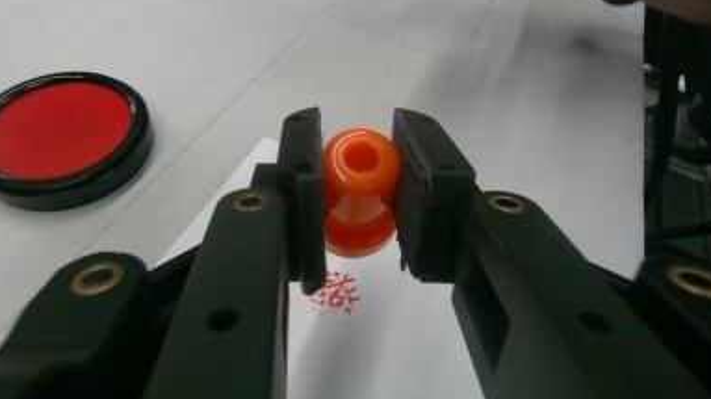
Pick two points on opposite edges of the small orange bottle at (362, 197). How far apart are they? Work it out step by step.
True size ~ 3.2 cm
Endpoints: (362, 128), (362, 255)
Size in the image = 255 - 128 = 127 px
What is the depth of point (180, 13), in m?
0.241
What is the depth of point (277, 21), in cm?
24.7
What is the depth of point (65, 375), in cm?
4.1
